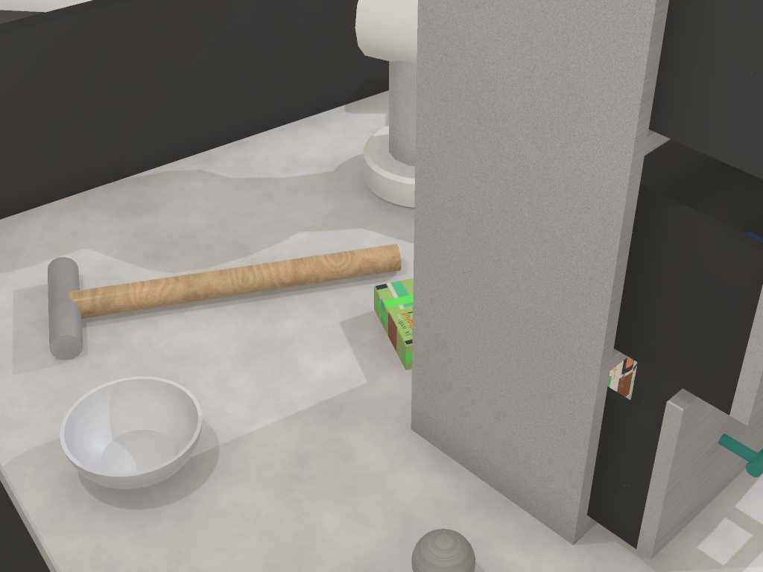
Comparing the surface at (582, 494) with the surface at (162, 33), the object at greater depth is the surface at (162, 33).
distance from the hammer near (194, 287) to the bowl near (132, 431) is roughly 0.16 metres
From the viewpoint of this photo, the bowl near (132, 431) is 0.90 metres away.
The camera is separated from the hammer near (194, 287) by 1.01 metres.
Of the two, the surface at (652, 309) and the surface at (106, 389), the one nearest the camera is the surface at (652, 309).
